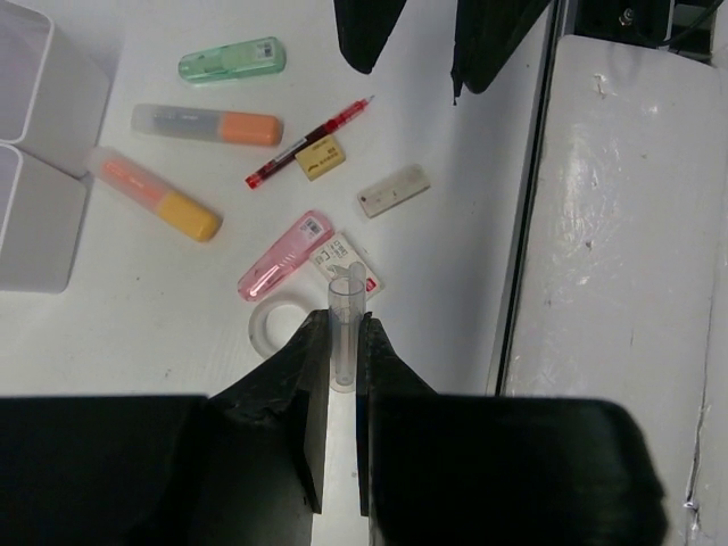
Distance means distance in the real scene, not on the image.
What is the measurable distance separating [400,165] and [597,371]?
21.4 centimetres

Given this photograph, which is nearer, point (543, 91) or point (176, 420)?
point (176, 420)

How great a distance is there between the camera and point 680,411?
0.325 metres

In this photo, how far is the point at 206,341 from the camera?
0.339 meters

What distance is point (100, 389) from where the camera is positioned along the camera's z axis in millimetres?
336

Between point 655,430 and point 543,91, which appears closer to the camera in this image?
point 655,430

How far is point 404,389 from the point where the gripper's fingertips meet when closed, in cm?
6.6

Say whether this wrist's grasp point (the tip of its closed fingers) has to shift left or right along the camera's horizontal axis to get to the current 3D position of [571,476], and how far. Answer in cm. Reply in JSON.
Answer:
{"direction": "right", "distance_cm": 2.0}

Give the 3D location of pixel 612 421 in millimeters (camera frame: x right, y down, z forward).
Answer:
(18, 11, 33)

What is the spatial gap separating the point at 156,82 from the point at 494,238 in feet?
0.992

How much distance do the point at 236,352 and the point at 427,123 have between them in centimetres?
23.3

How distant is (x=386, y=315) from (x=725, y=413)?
0.262m

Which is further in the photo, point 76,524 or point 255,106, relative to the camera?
point 255,106

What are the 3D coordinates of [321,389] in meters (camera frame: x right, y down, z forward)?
(-0.011, 0.029, 0.117)

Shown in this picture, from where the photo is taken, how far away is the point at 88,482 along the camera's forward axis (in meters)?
0.030

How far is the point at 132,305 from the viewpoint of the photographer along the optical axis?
0.343 m

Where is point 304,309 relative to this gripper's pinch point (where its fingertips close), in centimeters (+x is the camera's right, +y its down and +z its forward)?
(-3.9, 0.8, 18.6)

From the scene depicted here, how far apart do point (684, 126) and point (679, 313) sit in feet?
0.486

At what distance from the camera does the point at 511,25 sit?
0.109 meters

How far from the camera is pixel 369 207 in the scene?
0.341m

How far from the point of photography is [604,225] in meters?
0.340

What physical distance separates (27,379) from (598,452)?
416mm

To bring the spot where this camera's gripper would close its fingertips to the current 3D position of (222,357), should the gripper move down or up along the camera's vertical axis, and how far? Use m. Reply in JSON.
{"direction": "down", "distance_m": 0.044}

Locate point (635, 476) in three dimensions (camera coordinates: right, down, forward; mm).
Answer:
(19, 14, 30)

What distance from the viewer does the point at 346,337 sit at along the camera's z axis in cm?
14.2
